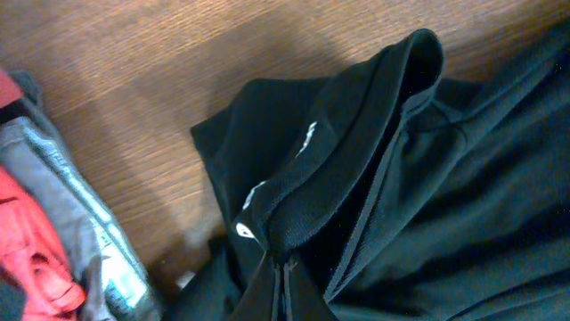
- camera to the spot at (414, 16) distance pls
(Unit: centimeters) Round it.
- 21 cm
- how much further back is the spot at (146, 227) compared to the spot at (442, 81)
(Unit: centimeters) Round it.
- 4 cm
- Measured from the camera, is the spot at (109, 164) farther than the spot at (468, 99)? Return a boolean.
- True
- please estimate depth for the spot at (24, 22)
(Unit: centimeters) Round it.
- 23 cm
- What's the depth of the spot at (449, 241) in this frame, in centimeters? Round it.
- 23 cm
- I'm wondering how far the spot at (442, 81) is from the spot at (146, 227). (Unit: centimeters) Round it.
- 27 cm
